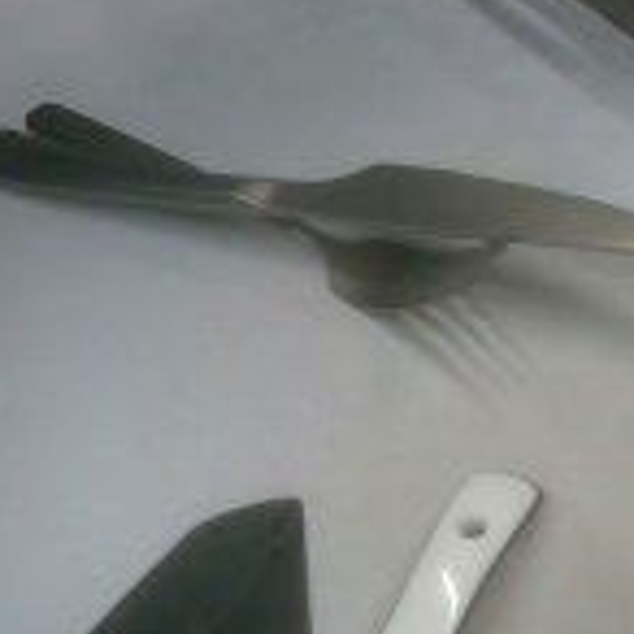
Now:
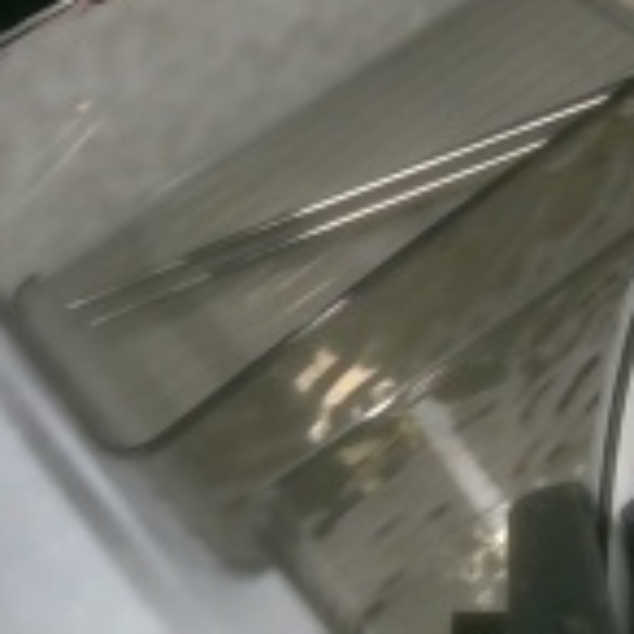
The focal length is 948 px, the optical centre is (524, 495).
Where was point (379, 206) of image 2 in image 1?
out of view
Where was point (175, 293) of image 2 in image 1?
out of view
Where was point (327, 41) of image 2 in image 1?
out of view
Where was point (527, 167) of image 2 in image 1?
out of view
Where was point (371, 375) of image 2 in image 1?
out of view
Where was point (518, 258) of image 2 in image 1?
out of view
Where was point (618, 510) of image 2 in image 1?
out of view
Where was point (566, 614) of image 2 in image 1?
on the gripper
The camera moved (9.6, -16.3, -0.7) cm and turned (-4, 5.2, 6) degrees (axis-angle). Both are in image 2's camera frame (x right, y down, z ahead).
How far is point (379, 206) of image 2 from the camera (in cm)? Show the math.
In image 1: out of view, so can't triangulate
Estimated depth ~ 33.2 cm
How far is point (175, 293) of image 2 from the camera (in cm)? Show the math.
In image 1: out of view, so can't triangulate
Estimated depth ~ 32.1 cm
